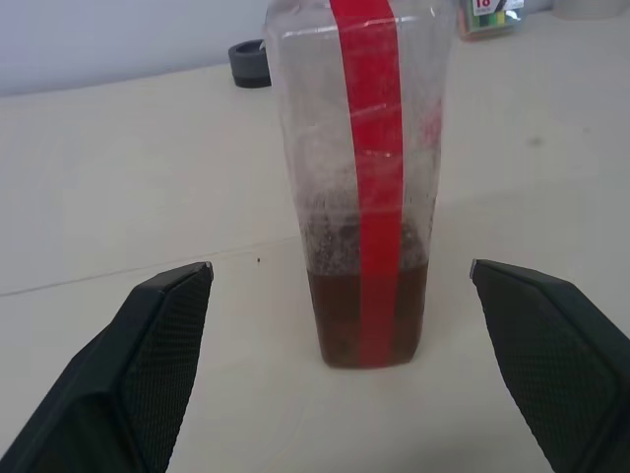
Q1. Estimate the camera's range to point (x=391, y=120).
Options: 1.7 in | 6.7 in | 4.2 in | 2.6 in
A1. 4.2 in

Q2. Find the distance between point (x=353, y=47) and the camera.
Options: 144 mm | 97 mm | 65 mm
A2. 97 mm

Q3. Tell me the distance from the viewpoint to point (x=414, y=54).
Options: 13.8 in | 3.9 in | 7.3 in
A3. 3.9 in

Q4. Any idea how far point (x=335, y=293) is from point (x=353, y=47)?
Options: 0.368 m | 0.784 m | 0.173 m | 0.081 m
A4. 0.081 m

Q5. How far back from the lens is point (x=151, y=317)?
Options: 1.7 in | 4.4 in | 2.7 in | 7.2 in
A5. 2.7 in

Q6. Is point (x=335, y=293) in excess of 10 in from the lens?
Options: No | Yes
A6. No

